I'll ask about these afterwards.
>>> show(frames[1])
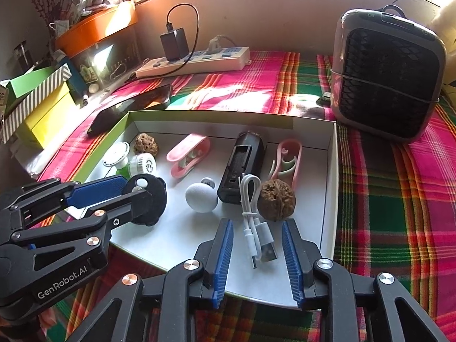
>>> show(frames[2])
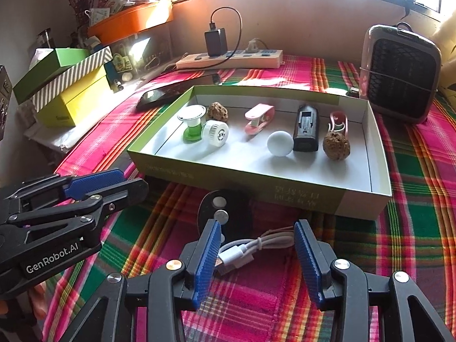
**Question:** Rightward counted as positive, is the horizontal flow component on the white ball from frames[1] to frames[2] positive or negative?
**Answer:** Positive

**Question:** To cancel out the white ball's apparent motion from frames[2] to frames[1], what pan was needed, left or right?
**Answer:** Left

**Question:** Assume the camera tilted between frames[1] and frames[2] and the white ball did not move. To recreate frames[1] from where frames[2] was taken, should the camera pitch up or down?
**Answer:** Up

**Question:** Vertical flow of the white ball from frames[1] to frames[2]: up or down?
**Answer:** Up

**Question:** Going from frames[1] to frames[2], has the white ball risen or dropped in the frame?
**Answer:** Risen

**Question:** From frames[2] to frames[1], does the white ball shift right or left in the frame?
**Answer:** Left

